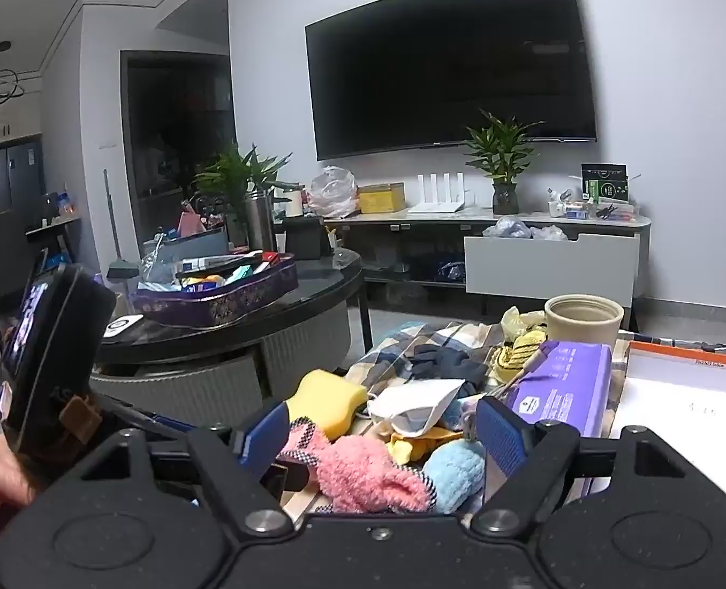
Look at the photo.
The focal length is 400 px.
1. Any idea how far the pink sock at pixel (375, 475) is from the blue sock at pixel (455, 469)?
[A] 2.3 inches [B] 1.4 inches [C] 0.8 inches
[A] 2.3 inches
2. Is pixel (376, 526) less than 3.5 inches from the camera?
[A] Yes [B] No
[A] Yes
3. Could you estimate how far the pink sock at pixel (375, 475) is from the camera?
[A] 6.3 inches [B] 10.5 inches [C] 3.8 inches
[B] 10.5 inches
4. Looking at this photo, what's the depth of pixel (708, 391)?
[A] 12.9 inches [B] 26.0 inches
[A] 12.9 inches
